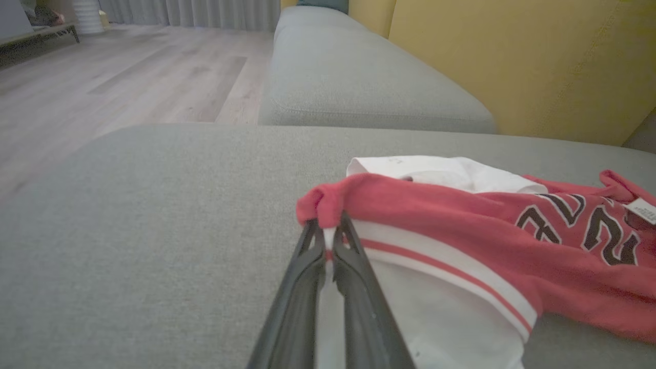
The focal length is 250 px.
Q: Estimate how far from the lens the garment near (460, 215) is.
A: About 132 mm
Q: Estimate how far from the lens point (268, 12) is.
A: About 2924 mm
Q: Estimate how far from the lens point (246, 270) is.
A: About 170 mm
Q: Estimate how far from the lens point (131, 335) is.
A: About 136 mm
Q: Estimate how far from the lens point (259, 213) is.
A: About 210 mm
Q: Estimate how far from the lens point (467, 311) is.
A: About 126 mm
